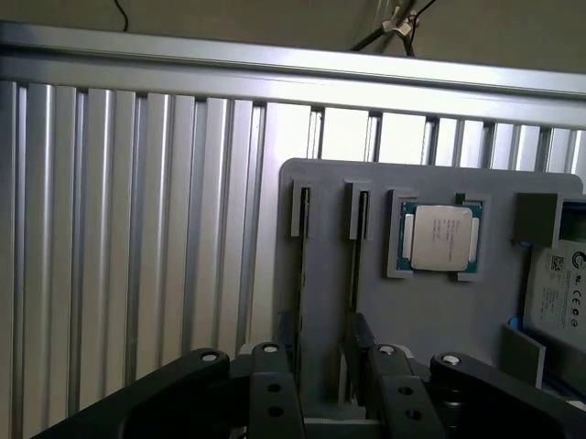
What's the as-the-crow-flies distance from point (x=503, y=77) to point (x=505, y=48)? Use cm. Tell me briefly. A string stretched from point (x=503, y=77) to point (x=505, y=48) would measure 102.9 centimeters.
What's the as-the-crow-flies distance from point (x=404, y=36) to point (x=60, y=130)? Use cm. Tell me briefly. A string stretched from point (x=404, y=36) to point (x=60, y=130) would measure 67.4 centimeters.
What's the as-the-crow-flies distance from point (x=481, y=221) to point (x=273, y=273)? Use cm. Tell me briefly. A string stretched from point (x=481, y=221) to point (x=273, y=273) would measure 14.3 centimeters.
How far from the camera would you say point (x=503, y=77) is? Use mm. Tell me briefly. Point (x=503, y=77) is at a depth of 246 millimeters.
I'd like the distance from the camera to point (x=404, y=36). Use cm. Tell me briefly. From where the picture was taken, point (x=404, y=36) is about 70.8 centimeters away.
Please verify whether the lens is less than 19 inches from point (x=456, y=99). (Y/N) Y
